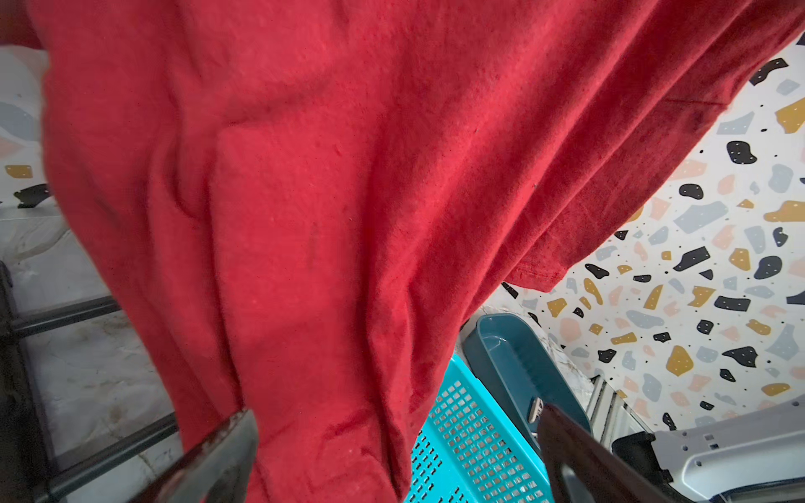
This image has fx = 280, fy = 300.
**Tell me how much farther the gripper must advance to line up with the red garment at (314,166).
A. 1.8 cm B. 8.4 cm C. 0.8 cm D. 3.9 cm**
B.

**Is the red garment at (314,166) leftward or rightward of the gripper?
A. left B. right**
A.

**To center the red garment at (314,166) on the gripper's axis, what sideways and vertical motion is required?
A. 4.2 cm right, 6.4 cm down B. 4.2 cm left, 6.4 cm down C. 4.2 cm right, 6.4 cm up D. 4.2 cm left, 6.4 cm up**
D.

